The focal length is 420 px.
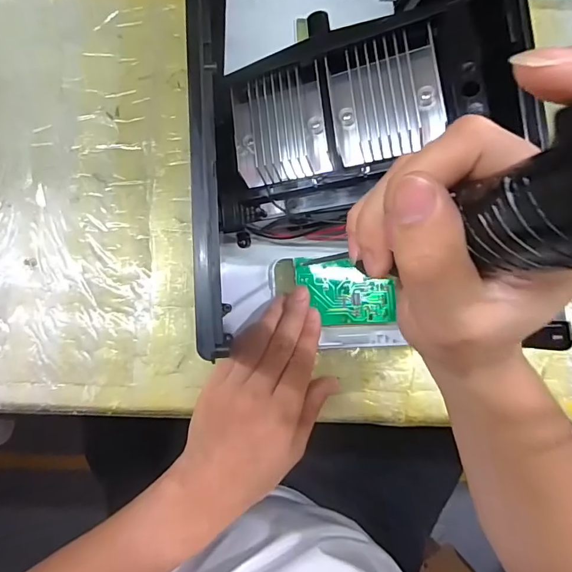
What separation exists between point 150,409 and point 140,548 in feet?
0.315

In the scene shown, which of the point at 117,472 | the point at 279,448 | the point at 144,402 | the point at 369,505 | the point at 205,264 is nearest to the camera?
the point at 205,264

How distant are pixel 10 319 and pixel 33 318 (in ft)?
0.063

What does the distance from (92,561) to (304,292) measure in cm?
26.0

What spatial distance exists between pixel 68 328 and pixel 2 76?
0.245 meters

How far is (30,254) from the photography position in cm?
33.1

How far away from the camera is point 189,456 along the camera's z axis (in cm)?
32.0

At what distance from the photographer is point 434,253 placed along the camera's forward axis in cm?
14.7

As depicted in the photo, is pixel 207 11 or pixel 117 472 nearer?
pixel 207 11

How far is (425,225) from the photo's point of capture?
148 mm

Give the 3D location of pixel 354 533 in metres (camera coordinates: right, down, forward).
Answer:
(0.061, 0.239, 0.443)

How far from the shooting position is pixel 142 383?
0.341 metres

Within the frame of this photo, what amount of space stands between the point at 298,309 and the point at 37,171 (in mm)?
261

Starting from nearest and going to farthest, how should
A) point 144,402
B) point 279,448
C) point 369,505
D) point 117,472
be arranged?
point 279,448 < point 144,402 < point 117,472 < point 369,505

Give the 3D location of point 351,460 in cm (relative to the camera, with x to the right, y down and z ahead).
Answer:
(8.3, 23.7, 61.5)

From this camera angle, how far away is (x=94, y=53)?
1.172 ft

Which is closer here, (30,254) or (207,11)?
(207,11)

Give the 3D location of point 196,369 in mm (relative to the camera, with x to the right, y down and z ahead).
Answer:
(-78, 70, 353)

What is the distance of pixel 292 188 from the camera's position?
316 mm

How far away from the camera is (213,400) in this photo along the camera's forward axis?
1.055 feet

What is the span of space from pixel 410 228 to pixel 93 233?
0.287m

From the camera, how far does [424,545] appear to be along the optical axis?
58.3cm

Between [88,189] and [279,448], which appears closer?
[279,448]
